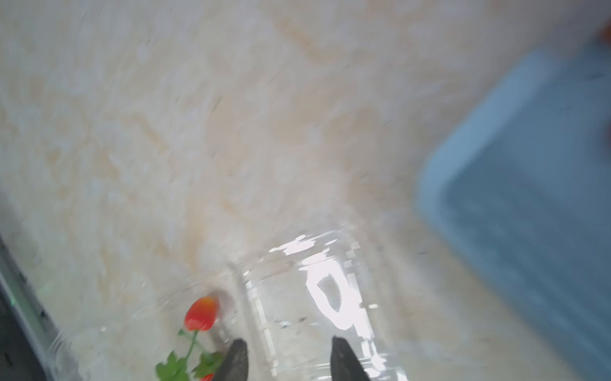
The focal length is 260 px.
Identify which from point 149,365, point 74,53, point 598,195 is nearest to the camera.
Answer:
point 598,195

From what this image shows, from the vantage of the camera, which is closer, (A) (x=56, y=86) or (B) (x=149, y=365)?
(B) (x=149, y=365)

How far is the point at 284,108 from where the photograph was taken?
0.638 ft

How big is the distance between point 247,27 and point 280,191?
0.122m

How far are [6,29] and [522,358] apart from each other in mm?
516

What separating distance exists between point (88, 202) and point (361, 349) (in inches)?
10.24

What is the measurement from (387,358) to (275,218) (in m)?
0.114

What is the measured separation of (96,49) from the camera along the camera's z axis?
0.763 ft

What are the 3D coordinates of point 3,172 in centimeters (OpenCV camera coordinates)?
(-31.6, -1.8, 25.7)

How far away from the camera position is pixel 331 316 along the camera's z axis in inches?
7.28

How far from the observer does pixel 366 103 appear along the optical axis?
182mm

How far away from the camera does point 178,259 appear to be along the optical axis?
0.212m

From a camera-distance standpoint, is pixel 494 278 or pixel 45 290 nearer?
pixel 494 278

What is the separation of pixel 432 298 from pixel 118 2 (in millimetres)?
339

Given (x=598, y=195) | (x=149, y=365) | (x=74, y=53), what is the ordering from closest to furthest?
(x=598, y=195)
(x=149, y=365)
(x=74, y=53)

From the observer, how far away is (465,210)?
0.167 m

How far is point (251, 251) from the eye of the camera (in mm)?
198

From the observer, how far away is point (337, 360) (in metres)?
0.078

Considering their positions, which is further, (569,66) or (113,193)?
(113,193)

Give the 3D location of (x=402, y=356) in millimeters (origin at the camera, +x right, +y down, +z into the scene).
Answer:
(62, 101, 175)

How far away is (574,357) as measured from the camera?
154 mm

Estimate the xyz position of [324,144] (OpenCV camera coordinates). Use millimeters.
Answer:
(12, -30, 188)

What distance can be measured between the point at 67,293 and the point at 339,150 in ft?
0.915
